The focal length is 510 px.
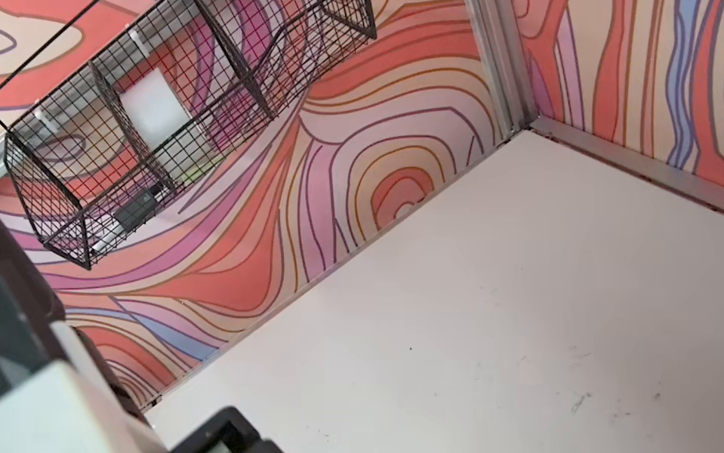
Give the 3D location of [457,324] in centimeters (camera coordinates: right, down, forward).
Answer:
(9.3, 10.0, 58.7)

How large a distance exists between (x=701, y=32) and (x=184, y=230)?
1.816ft

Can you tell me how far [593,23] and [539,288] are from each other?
0.269 metres

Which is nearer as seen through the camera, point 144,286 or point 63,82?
point 63,82

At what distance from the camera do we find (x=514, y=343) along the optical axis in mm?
548

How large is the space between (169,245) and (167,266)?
1.24 inches

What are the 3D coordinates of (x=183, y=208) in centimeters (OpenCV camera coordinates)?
(-23.9, -2.2, 63.9)

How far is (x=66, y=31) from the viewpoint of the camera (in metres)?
0.487

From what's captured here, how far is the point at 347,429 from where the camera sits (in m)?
0.539

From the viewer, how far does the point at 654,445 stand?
0.451m

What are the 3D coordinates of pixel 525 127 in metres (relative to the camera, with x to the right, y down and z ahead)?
(0.208, -0.125, 0.794)

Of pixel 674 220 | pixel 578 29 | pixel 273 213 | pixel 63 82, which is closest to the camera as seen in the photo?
pixel 63 82

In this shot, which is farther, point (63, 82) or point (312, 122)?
point (312, 122)

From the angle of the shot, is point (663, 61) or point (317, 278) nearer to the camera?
point (663, 61)

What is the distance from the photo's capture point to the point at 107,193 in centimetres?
50.2

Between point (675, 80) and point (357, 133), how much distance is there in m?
0.322

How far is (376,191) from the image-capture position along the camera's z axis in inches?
30.33

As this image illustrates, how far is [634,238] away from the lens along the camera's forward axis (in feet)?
1.930

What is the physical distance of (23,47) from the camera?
18.59 inches

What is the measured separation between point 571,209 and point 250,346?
41.1 cm

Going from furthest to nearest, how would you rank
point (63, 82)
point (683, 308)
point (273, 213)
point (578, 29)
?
point (273, 213), point (578, 29), point (683, 308), point (63, 82)

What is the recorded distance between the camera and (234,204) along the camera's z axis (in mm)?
672

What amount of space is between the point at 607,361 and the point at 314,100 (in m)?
0.408
